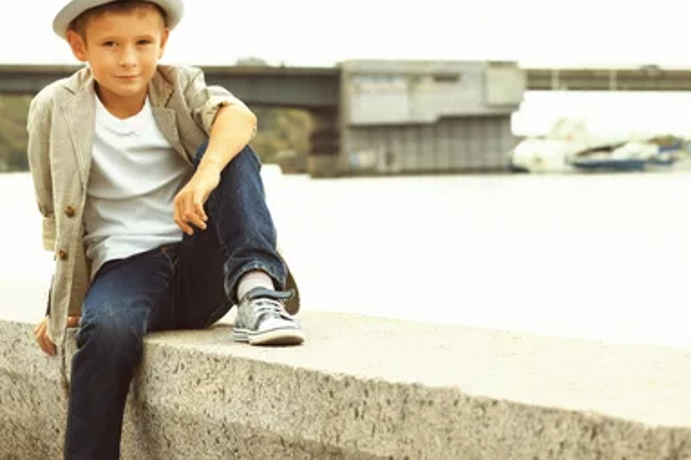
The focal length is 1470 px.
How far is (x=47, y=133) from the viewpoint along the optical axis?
4.17 meters

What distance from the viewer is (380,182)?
7238 cm

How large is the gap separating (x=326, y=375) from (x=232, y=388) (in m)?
0.40

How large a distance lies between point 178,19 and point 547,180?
245ft

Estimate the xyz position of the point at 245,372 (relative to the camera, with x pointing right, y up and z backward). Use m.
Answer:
(-0.24, -0.34, -3.52)

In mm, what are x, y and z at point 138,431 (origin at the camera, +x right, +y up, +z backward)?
(-567, -552, -4041)

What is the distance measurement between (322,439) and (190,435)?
2.00 feet

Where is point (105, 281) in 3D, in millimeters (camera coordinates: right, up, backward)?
(-660, -142, -4071)

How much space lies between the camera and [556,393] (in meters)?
2.86

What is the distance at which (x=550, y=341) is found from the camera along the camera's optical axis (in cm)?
374

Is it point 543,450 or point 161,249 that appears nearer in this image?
point 543,450

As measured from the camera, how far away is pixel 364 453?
10.4ft

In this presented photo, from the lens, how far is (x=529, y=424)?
278cm

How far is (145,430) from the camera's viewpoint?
400cm

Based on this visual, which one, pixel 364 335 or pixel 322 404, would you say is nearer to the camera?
pixel 322 404

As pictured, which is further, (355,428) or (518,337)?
(518,337)

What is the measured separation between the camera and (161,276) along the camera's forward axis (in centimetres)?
411

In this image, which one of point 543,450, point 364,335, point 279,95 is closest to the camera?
point 543,450

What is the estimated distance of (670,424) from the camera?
2.53 meters

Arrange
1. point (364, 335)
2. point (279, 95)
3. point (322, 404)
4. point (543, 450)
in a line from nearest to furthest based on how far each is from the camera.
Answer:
point (543, 450) < point (322, 404) < point (364, 335) < point (279, 95)

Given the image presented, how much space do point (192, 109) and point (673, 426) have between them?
2.11m

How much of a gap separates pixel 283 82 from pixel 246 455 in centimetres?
7301

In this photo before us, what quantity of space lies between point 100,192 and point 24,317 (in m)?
0.66
